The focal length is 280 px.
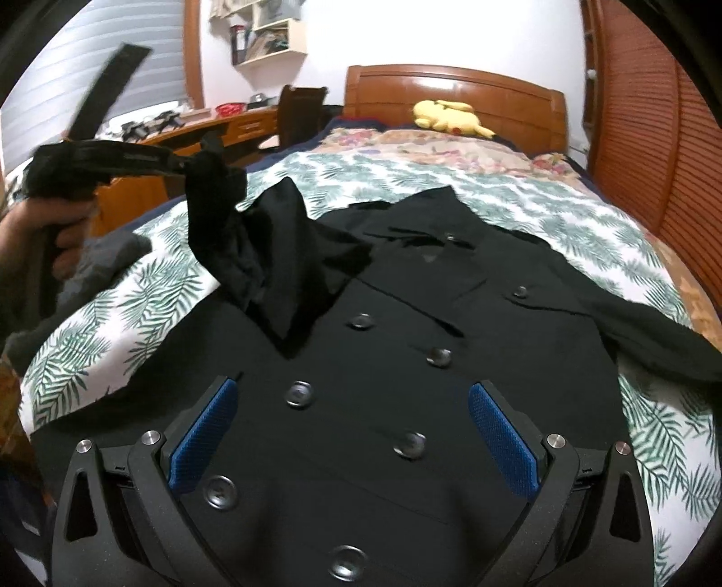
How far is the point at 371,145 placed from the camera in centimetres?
120.7

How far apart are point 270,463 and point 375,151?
115.9 centimetres

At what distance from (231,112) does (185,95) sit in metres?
0.390

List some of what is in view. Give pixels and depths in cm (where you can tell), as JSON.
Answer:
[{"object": "black double-breasted coat", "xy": [406, 361], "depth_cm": 22.8}, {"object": "leaf-print bedspread", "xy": [451, 181]}, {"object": "wooden headboard", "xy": [456, 97], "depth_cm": 127.1}]

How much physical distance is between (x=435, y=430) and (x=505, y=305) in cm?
18.3

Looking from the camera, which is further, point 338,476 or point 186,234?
point 186,234

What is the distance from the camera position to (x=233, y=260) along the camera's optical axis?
265 millimetres

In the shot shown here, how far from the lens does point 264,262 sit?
267 mm

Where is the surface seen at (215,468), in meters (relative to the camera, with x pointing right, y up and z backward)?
(-0.091, -0.110, -0.141)

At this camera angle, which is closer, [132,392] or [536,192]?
[132,392]

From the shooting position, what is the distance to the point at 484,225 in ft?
1.337

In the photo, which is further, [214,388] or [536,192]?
[536,192]

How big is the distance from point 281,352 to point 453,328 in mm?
163

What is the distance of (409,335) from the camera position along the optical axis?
253 millimetres

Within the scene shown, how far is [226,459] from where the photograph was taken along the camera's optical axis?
14.8 centimetres

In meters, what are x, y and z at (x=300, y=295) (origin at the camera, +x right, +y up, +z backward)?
(-0.049, 0.004, -0.248)

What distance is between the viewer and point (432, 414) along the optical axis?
18.4cm

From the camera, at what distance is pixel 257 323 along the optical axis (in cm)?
26.1
